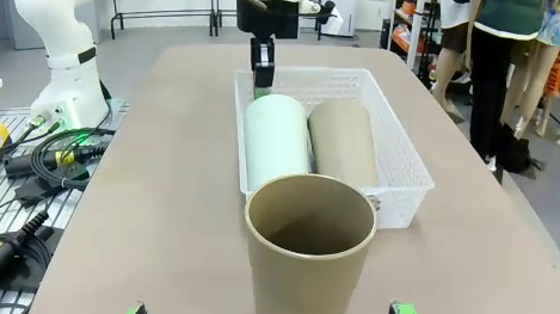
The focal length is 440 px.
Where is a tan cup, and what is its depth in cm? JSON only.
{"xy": [309, 225], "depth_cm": 33.3}
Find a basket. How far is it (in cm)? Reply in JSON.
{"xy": [392, 204], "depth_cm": 46.7}
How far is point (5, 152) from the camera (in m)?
0.813
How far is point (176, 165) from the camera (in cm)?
60.5
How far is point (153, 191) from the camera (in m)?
0.556
